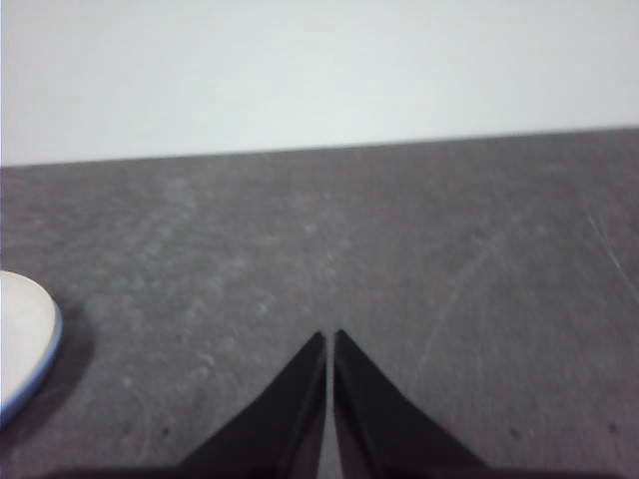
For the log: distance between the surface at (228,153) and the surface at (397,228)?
About 14.5 in

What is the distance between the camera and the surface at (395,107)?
About 26.8 in

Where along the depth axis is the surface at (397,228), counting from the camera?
About 18.2 in

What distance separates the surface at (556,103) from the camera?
About 26.4 in

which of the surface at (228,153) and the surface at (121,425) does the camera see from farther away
The surface at (228,153)

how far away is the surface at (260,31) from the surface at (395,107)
About 8.8 in

